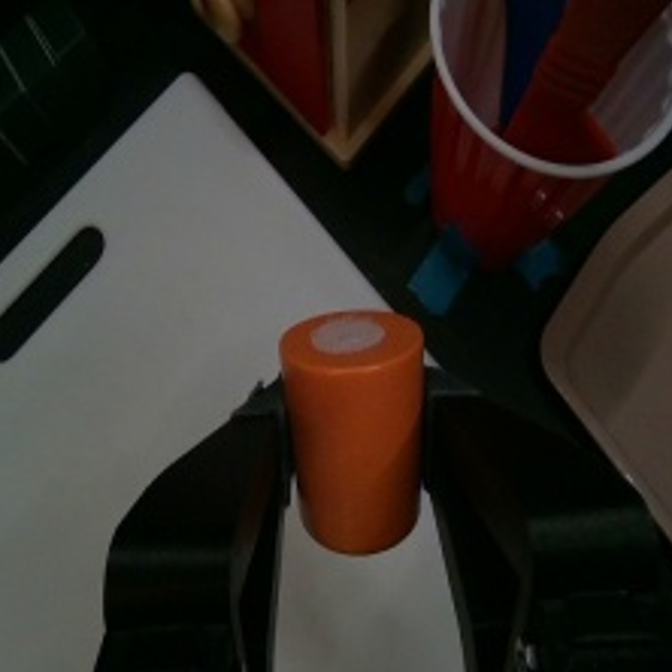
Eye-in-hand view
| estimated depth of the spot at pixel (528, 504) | 76 mm. |
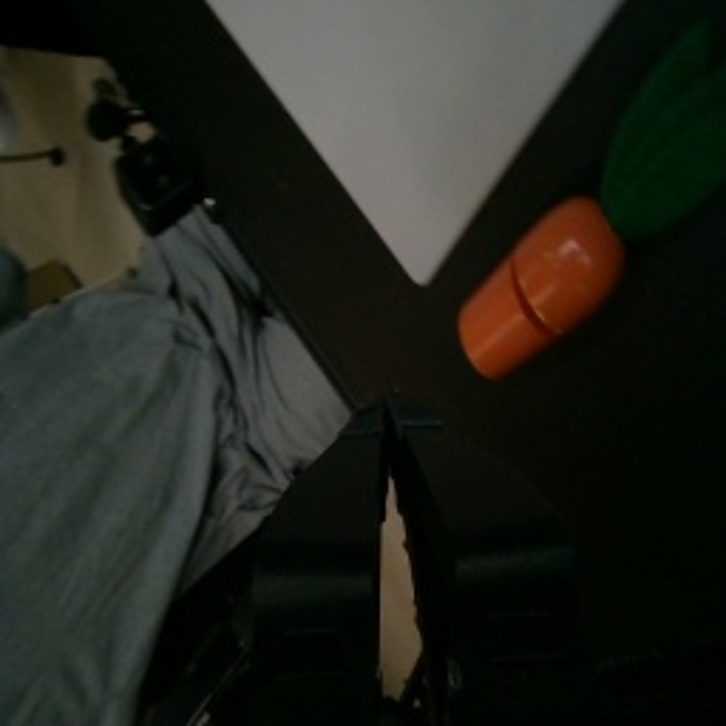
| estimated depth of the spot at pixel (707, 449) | 190 mm. |
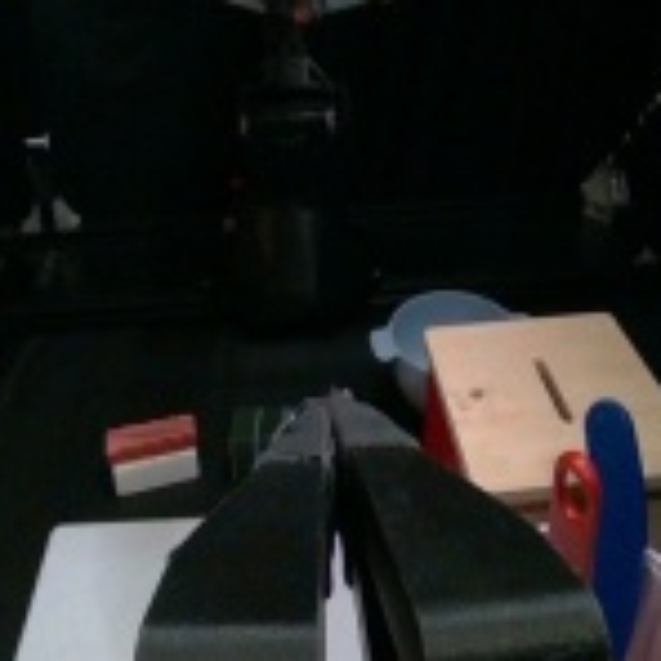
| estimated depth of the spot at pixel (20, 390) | 719 mm. |
